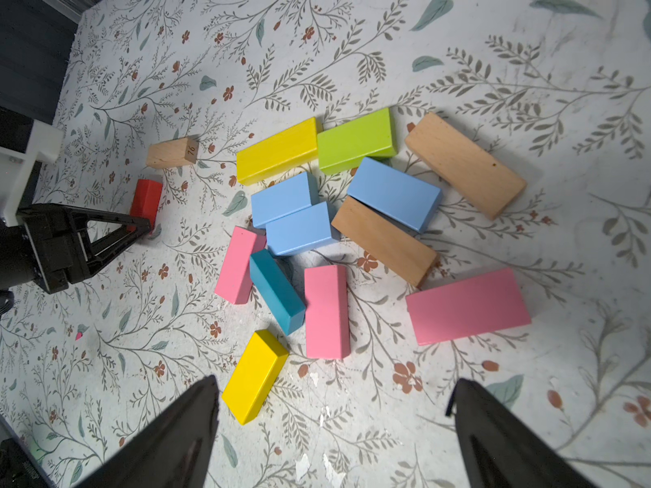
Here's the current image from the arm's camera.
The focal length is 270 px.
- the yellow block @ (277, 149)–the green block @ (355, 140) distance: 7.5 centimetres
- the yellow block @ (277, 149) depth value: 24.3 centimetres
- measured depth of the teal block @ (277, 295): 20.2 centimetres
